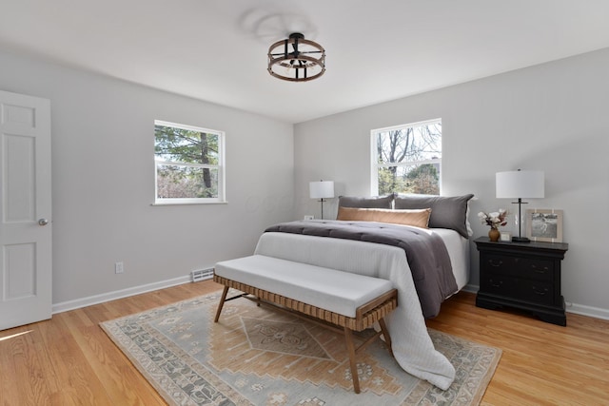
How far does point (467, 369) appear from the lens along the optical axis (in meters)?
1.88

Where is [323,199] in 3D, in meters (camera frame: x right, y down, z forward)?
(0.31, -0.06, 4.89)

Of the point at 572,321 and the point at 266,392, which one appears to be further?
the point at 572,321

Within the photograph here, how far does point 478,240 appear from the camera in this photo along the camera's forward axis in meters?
3.01

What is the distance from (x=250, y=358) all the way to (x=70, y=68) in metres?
3.23

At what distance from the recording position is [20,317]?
2559 millimetres

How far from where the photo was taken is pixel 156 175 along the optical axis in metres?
3.64

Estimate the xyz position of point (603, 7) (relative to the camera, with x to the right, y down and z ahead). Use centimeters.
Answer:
(210, -137, 207)

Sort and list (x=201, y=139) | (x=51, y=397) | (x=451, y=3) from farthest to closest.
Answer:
(x=201, y=139) → (x=451, y=3) → (x=51, y=397)

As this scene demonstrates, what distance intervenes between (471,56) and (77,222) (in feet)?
13.7

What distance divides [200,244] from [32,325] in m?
1.79

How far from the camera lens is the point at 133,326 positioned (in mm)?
2527

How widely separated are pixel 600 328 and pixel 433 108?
268 centimetres

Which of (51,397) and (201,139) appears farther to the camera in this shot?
(201,139)

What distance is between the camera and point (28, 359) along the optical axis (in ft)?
6.69

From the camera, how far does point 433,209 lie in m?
3.31

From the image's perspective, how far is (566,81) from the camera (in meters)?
2.83

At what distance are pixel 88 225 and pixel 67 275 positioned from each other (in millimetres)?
514

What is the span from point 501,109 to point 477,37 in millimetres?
1090

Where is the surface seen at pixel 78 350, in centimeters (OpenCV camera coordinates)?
(-165, 108, 216)

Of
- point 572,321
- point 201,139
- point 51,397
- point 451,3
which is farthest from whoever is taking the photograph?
point 201,139

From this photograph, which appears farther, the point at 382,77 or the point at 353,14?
the point at 382,77

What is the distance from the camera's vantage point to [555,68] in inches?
114
